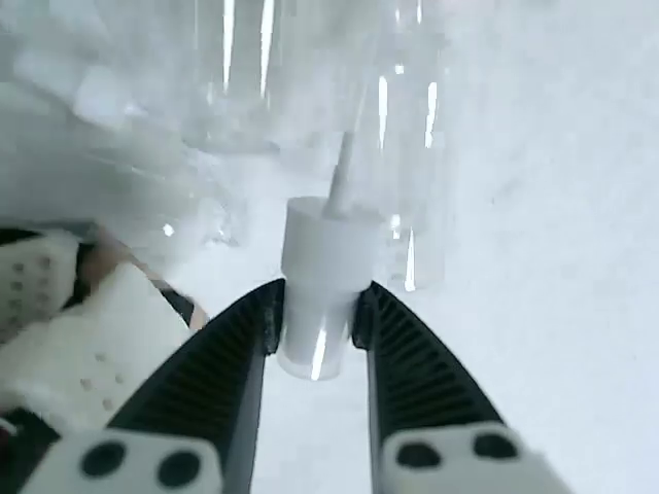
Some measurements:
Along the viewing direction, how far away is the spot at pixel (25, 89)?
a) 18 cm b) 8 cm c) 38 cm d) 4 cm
a
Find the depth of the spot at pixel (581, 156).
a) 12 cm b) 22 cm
b
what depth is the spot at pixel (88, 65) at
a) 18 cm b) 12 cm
a
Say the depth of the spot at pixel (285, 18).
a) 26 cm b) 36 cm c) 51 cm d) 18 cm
d
